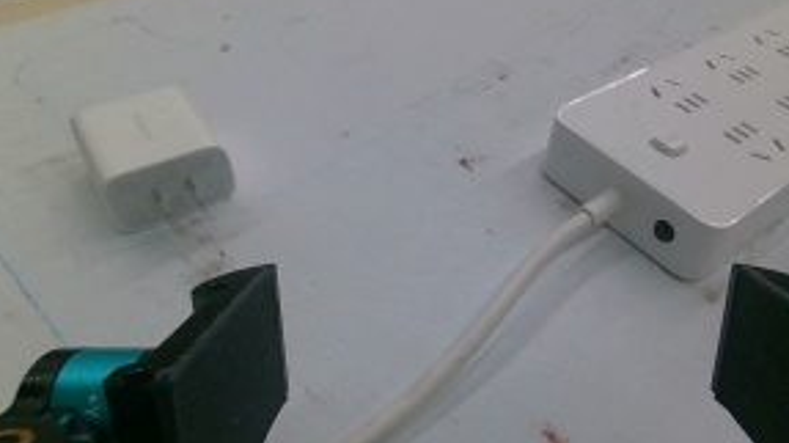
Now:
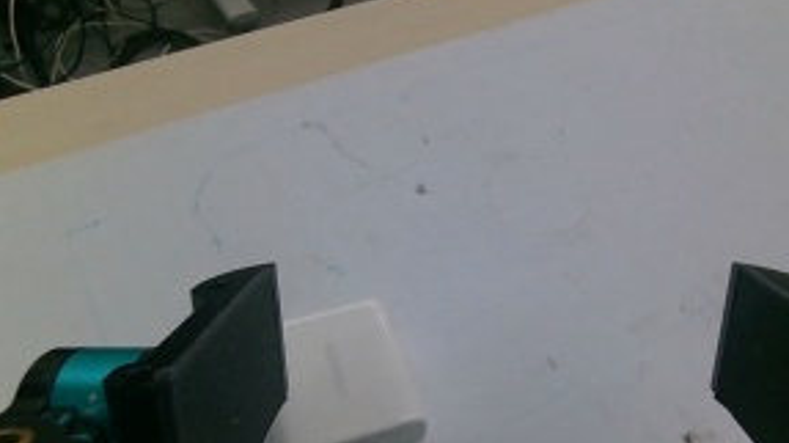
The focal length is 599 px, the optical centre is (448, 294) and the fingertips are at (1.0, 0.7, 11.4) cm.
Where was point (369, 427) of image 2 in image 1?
[175, 154]
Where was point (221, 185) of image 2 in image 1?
[40, 65]
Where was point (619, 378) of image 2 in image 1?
[403, 135]
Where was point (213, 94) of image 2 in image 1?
[26, 12]
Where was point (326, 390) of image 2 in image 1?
[136, 138]
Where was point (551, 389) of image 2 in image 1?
[345, 149]
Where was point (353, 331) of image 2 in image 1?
[156, 106]
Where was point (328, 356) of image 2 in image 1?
[135, 121]
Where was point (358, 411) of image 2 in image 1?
[165, 148]
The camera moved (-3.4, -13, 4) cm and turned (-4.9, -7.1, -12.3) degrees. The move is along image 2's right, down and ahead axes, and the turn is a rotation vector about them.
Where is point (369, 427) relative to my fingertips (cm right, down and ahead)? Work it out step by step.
Match in image 1: (175, 154)
Lens distortion: small
Without the rotation = (175, 154) rotated by (4.9, 7.1, 12.3) degrees = (294, 60)
Shift in y = 60 - 427 = -367 px
Pixels from centre = 60 - 294 = -234 px
Depth = (focal length * move down - pixels from centre * move ahead) / shift = (599 * (-13) - (-234) * 4) / (-367) = (-7787 - (-936)) / (-367) = -6851 / (-367) = 18.7 cm
Right of the camera = (x - centre x) * depth / focal length = (369 - 448) * 18.7 / 599 = -2.5 cm
Down from the camera = (y - centre y) * depth / focal length = (427 - 294) * 18.7 / 599 = 4.2 cm
Offset = (right, down, depth) - fingertips = (-2.5, 4.2, 18.7) - (1.0, 0.7, 11.4) = (-3.5, 3.5, 7.3) cm
Between the fingers? no
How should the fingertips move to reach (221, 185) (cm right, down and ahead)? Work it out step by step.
Match in image 1: (40, 65)
Lens distortion: small
Without the rotation = (40, 65) rotated by (4.9, 7.1, 12.3) degrees = (186, -51)
Shift in y = -51 - 185 = -236 px
Pixels from centre = -51 - 294 = -345 px
Depth = (focal length * move down - pixels from centre * move ahead) / shift = (599 * (-13) - (-345) * 4) / (-236) = (-7787 - (-1380)) / (-236) = -6407 / (-236) = 27.1 cm
Right of the camera = (x - centre x) * depth / focal length = (221 - 448) * 27.1 / 599 = -10.3 cm
Down from the camera = (y - centre y) * depth / focal length = (185 - 294) * 27.1 / 599 = -4.9 cm
Offset = (right, down, depth) - fingertips = (-10.3, -4.9, 27.1) - (1.0, 0.7, 11.4) = (-11.3, -5.6, 15.7) cm
Between the fingers? no
